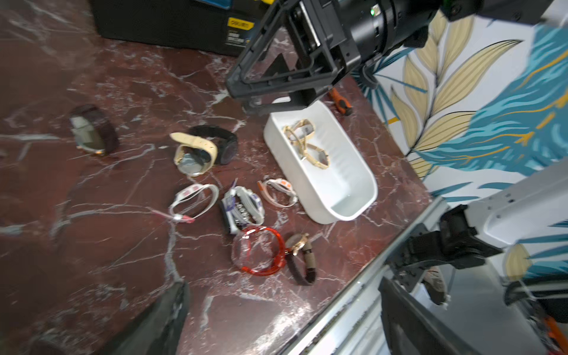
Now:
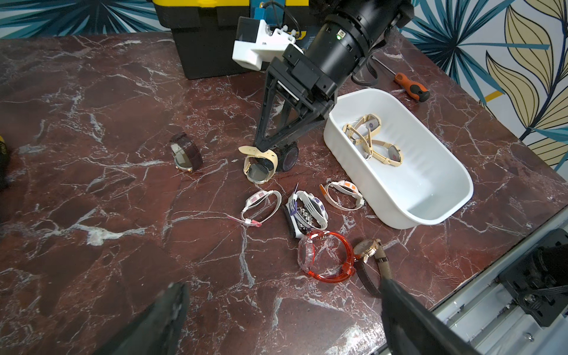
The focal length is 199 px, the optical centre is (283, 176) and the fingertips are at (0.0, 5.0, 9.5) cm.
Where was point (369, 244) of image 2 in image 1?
[299, 238]
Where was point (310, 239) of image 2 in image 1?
[246, 235]
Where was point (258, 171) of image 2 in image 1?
[192, 162]
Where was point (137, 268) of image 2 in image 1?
[5, 280]
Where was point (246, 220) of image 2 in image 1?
[176, 216]
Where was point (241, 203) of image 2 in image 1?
[169, 197]
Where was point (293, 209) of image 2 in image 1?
[230, 204]
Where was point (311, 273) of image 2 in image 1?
[245, 268]
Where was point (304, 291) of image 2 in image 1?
[237, 287]
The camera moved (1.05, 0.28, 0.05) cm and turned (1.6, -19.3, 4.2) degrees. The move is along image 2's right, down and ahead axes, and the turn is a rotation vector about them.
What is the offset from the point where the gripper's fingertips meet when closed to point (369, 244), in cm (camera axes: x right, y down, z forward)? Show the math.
Same point in image 1: (299, 238)
Lens distortion: small
Corrected for the turn = (299, 238) rotated by (-1.6, 19.3, -4.2) degrees = (377, 246)
Shift in x = 377 - 369 = 8 px, too small to triangulate
Depth by eye ~ 27.9 cm
Right of the camera ~ 12.0 cm
Down from the camera ~ 8.9 cm
From the fingertips = (right, down, depth) - fingertips = (12.0, 8.9, 27.9) - (0.0, 5.0, 9.5) = (12.0, 3.9, 18.4) cm
Between the fingers? no
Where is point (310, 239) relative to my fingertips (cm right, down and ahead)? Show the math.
Same point in image 1: (246, 235)
Lens distortion: small
Corrected for the turn = (246, 235) rotated by (-1.6, 19.3, -4.2) degrees = (318, 241)
Shift in x = 318 - 310 = 8 px, too small to triangulate
Depth by eye ~ 26.0 cm
Right of the camera ~ 3.5 cm
Down from the camera ~ 7.7 cm
From the fingertips = (right, down, depth) - fingertips = (3.5, 7.7, 26.0) - (0.0, 5.0, 9.5) = (3.5, 2.7, 16.5) cm
Between the fingers? no
